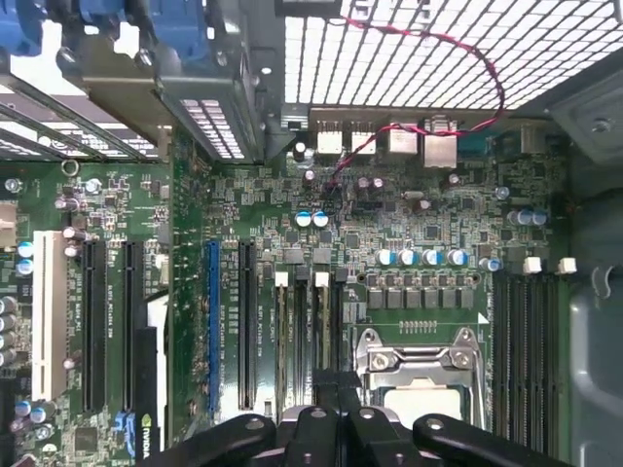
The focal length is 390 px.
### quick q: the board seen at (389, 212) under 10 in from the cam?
Yep

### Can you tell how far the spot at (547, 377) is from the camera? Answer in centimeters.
About 22.0 cm.

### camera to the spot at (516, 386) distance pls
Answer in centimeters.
21.8 cm.

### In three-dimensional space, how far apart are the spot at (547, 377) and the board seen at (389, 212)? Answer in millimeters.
approx 132 mm

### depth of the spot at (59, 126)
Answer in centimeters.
It's roughly 15.2 cm from the lens.

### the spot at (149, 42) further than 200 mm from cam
Nope

